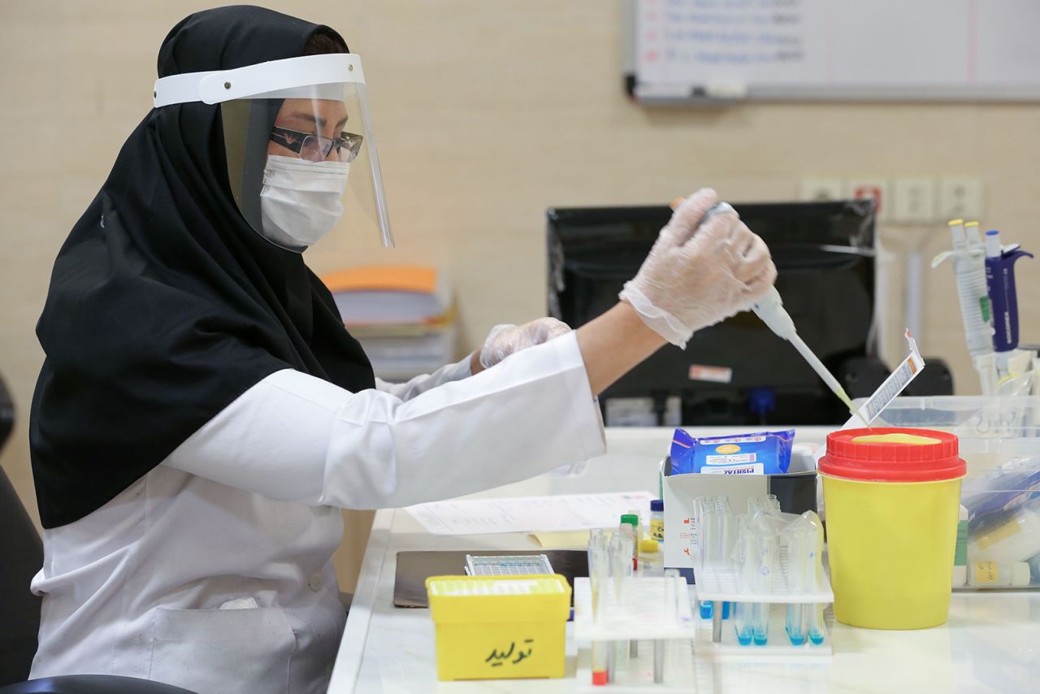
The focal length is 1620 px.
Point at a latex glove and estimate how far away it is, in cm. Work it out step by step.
Location: (699, 271)
Opposite edges: (645, 322), (747, 228)
Size in pixels = √((747 − 645)² + (322 − 228)²) = 139 px
True size ≈ 12.9 cm
Distance = focal length × true size ÷ size in pixels = 1620 × 12.9 ÷ 139 = 150.3 cm
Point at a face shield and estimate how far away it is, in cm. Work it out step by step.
Location: (293, 145)
Opposite edges: (225, 70), (389, 245)
Size in pixels = √((389 − 225)² + (245 − 70)²) = 240 px
True size ≈ 25.4 cm
Distance = focal length × true size ÷ size in pixels = 1620 × 25.4 ÷ 240 = 171.4 cm
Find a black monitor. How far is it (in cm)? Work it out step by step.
Location: (741, 341)
Opposite edges: (550, 288), (875, 332)
Size in pixels = √((875 − 550)² + (332 − 288)²) = 328 px
True size ≈ 46.1 cm
Distance = focal length × true size ÷ size in pixels = 1620 × 46.1 ÷ 328 = 227.7 cm
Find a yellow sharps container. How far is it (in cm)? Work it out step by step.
Location: (892, 526)
Opposite edges: (890, 430), (892, 627)
Size in pixels = √((892 − 890)² + (627 − 430)²) = 197 px
True size ≈ 17.9 cm
Distance = focal length × true size ÷ size in pixels = 1620 × 17.9 ÷ 197 = 147.2 cm
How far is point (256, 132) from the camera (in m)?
1.690
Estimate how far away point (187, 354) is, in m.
1.527
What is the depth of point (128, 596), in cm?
161.1
